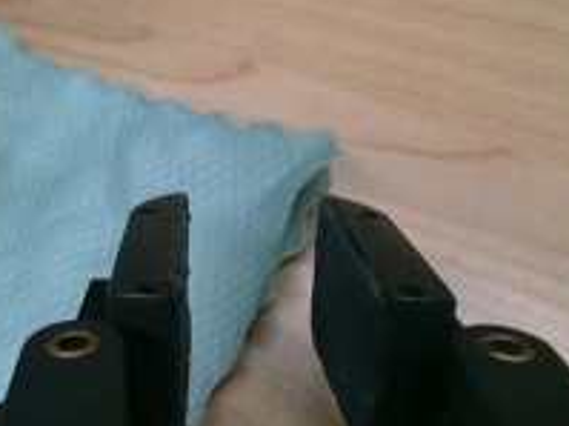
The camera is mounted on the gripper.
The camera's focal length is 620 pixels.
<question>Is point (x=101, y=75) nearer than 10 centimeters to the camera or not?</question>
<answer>No.</answer>
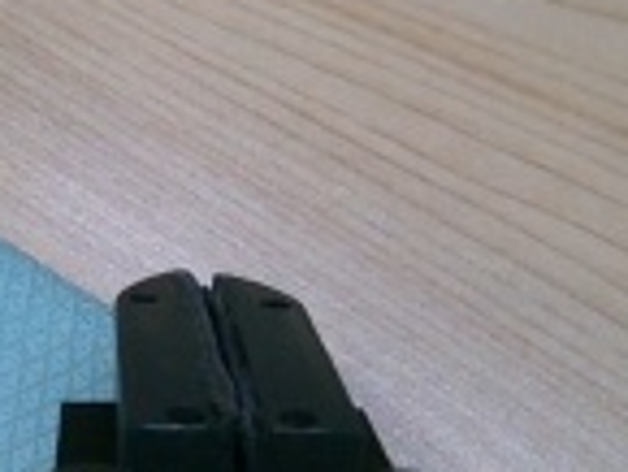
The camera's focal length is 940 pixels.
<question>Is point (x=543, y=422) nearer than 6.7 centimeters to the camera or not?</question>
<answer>No.</answer>
